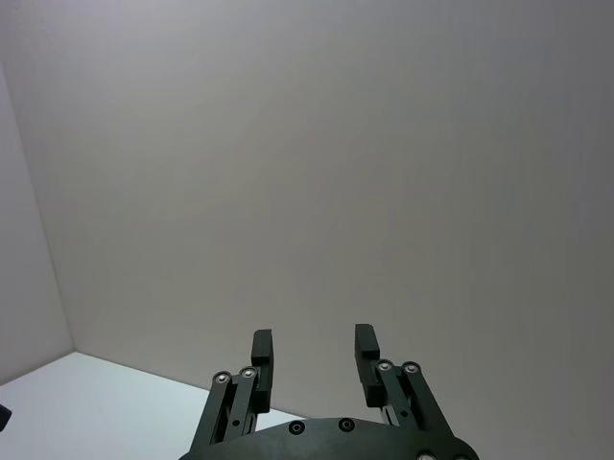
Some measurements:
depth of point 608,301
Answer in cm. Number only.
32.4
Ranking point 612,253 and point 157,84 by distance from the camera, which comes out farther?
point 157,84
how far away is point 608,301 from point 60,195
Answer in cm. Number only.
83.7
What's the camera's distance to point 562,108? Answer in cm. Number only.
31.0
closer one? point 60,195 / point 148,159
point 148,159
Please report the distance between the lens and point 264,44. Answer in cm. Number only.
43.1
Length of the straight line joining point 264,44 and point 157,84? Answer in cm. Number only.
18.1
